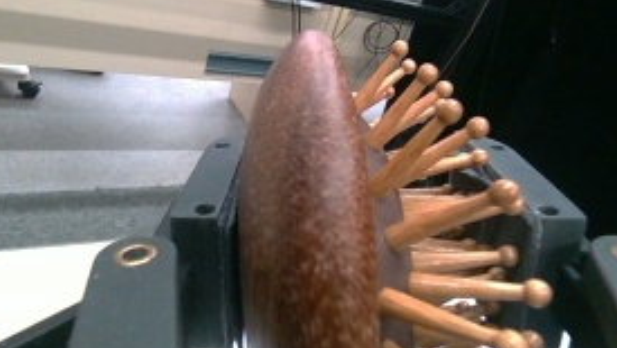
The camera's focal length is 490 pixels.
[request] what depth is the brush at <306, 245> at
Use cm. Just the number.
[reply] 7
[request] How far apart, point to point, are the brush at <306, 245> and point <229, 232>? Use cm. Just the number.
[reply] 2
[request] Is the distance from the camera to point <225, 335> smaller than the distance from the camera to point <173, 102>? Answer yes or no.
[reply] Yes
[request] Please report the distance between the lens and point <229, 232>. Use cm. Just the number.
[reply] 8
